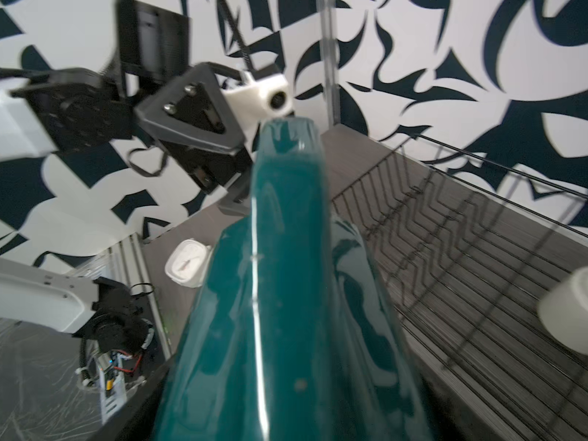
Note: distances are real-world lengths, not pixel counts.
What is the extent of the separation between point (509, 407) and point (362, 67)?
29.34 inches

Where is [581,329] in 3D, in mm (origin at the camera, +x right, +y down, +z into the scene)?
(358, 127, 309)

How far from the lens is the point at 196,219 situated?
2.250ft

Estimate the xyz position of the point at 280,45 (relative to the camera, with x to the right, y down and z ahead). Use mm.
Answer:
(-36, -446, 676)

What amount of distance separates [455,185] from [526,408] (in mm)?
412

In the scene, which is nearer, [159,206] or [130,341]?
[130,341]

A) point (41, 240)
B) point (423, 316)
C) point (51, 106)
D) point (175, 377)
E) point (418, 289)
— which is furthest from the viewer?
point (41, 240)

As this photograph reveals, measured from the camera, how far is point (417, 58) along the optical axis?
0.567m

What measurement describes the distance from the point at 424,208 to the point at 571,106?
265 millimetres

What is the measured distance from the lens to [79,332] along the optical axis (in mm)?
374

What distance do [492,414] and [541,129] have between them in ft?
1.929

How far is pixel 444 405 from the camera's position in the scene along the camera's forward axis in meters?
0.069

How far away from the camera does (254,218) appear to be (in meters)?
0.063

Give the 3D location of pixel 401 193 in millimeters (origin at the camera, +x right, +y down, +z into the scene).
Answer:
(260, -62, 603)

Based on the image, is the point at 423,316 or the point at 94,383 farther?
the point at 94,383

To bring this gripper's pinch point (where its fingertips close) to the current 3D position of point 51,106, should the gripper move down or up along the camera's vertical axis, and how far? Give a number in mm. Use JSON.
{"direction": "up", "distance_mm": 147}

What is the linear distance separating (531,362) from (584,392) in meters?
0.054

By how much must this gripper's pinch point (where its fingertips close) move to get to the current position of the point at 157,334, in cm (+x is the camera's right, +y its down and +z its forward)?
(-27.3, 16.3, 39.9)

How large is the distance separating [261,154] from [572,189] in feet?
2.109

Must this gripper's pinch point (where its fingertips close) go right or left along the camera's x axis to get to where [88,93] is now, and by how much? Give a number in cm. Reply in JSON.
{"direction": "left", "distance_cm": 18.7}

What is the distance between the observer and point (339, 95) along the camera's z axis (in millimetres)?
834

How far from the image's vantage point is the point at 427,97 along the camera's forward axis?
23.39 inches

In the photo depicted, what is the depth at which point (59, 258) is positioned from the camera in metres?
0.622

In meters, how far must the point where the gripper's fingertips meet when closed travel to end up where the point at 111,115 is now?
0.278

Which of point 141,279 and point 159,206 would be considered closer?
point 141,279

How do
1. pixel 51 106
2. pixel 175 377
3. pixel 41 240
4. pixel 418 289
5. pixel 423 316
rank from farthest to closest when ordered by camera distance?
pixel 41 240 > pixel 418 289 > pixel 423 316 > pixel 51 106 > pixel 175 377

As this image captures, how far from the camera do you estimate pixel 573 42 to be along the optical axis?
0.374 m
